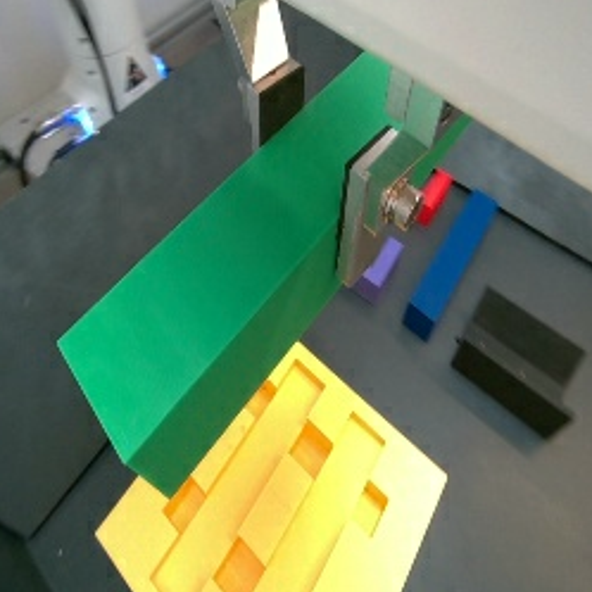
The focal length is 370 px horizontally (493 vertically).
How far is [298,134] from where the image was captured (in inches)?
5.99

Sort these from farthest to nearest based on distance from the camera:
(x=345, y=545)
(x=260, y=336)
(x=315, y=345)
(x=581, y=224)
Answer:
(x=581, y=224) → (x=315, y=345) → (x=345, y=545) → (x=260, y=336)

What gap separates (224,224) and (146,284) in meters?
0.031

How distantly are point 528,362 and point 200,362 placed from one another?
1.537ft

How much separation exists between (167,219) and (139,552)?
27.2 centimetres

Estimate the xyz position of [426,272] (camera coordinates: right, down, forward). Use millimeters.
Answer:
(168, -23, 480)

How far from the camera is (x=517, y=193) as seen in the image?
561 mm

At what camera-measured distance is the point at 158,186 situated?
0.444 meters

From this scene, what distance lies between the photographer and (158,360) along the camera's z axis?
0.365ft

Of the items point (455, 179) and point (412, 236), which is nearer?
point (412, 236)

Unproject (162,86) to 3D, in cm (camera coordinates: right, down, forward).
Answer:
(-16.1, -19.0, 44.6)

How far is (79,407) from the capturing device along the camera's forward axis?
0.393 m

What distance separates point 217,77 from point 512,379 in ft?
1.479

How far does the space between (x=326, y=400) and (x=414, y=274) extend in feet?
0.724

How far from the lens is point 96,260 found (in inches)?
15.88

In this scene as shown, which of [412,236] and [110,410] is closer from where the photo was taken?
[110,410]

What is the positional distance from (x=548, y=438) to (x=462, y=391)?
0.095m

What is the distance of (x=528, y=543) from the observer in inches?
14.70

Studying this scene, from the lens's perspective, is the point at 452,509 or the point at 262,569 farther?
the point at 452,509

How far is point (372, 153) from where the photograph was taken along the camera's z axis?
11.9 cm

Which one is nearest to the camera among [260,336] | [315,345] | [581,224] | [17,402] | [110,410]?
[110,410]

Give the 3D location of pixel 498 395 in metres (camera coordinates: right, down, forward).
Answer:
(0.235, 0.087, 0.435)

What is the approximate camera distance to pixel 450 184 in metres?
0.606
